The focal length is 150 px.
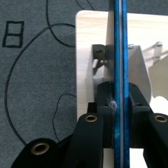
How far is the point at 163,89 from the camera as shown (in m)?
0.307

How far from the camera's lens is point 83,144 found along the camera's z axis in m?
0.056

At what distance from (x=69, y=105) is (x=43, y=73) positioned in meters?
0.275

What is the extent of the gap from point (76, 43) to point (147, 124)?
0.358m

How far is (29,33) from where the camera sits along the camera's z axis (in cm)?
109.5

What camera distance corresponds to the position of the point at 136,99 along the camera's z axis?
7.9 cm

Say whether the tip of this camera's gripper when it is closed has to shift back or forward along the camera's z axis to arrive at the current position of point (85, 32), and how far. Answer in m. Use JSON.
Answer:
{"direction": "forward", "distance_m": 0.296}

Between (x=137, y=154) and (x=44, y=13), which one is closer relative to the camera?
(x=137, y=154)

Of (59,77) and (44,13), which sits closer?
(59,77)

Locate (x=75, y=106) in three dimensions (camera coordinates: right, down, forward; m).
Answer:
(-0.049, 0.147, 0.995)

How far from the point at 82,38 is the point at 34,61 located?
0.725 m

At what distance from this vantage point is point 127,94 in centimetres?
8.2

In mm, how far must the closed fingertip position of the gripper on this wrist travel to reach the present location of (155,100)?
307

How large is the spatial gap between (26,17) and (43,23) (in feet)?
0.405

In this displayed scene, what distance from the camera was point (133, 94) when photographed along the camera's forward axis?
8.5cm

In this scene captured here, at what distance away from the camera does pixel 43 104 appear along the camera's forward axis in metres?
0.991

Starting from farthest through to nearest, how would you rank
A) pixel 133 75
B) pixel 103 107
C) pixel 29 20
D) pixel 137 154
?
pixel 29 20
pixel 137 154
pixel 133 75
pixel 103 107

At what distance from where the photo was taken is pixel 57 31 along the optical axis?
1107 millimetres

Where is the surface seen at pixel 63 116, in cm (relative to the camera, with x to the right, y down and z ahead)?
(-12.7, 20.5, 97.9)

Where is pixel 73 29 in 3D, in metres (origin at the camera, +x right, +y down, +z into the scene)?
(-0.071, -0.393, 1.117)

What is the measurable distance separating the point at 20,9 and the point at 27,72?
473 millimetres

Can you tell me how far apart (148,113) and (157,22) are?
0.449m

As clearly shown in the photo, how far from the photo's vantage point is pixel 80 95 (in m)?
0.366

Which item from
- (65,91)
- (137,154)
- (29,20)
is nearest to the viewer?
(137,154)

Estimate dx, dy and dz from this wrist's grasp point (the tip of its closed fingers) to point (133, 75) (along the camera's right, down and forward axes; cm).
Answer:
(7.1, -2.3, 17.2)

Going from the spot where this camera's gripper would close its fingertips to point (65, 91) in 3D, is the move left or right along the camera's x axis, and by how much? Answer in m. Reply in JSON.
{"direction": "left", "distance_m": 0.141}

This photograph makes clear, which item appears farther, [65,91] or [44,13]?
[44,13]
